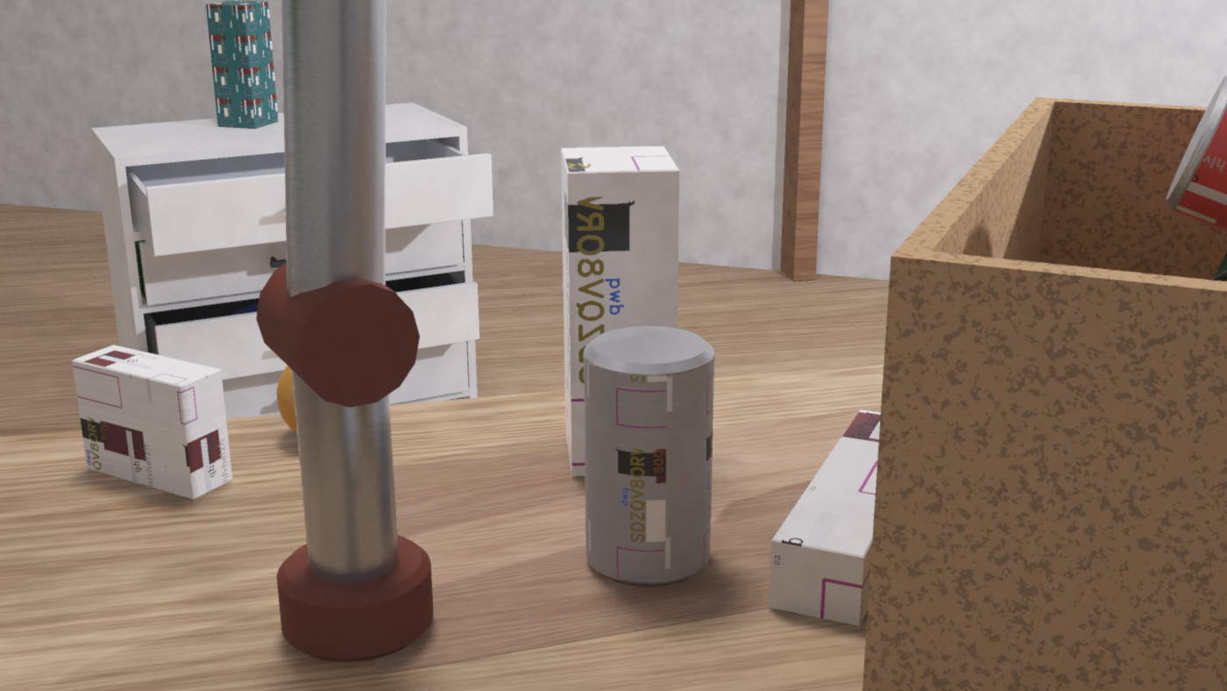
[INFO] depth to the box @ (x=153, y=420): 31.5 inches
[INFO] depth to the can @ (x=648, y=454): 26.6 inches
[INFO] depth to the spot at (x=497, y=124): 143.5 inches
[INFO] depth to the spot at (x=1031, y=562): 19.5 inches
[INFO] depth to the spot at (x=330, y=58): 22.2 inches
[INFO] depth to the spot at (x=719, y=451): 34.1 inches
